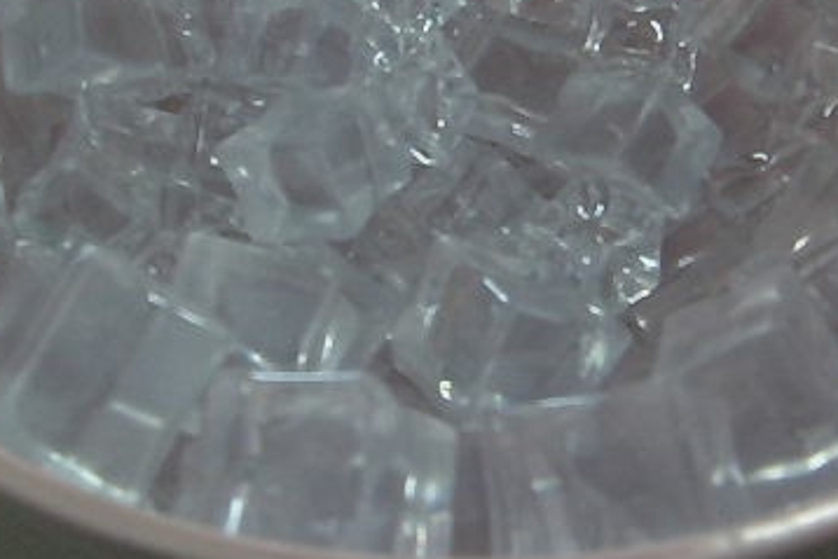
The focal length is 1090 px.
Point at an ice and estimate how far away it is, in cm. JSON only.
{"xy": [300, 457], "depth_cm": 13.2}
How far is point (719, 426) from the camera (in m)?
0.135
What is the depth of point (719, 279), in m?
0.169
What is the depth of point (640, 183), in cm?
17.6
